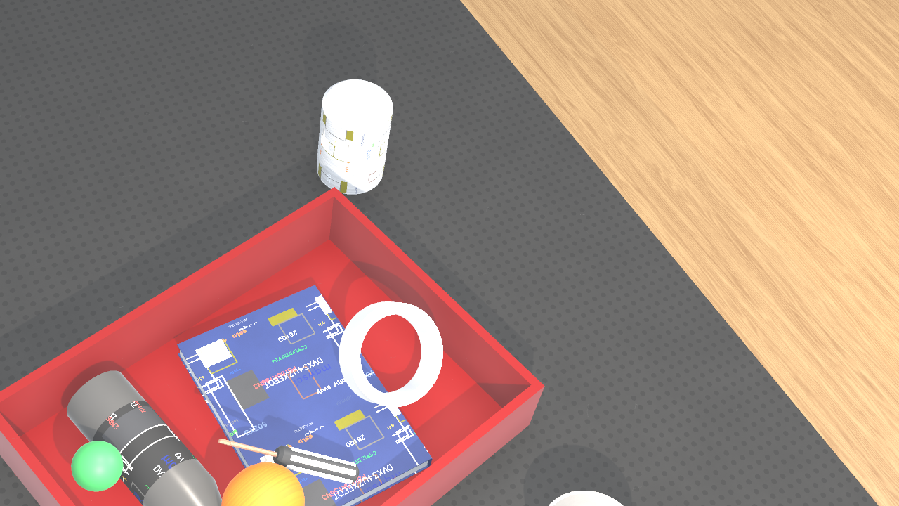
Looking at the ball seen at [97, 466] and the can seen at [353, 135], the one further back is the can.
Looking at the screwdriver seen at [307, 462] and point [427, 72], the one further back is point [427, 72].
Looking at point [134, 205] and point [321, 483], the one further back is point [134, 205].
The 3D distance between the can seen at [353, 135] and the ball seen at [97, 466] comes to 16.8 inches.
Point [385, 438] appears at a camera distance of 45.2 inches.
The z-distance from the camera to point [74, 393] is 44.7 inches.
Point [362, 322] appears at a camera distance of 44.5 inches.
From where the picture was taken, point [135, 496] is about 42.1 inches away.
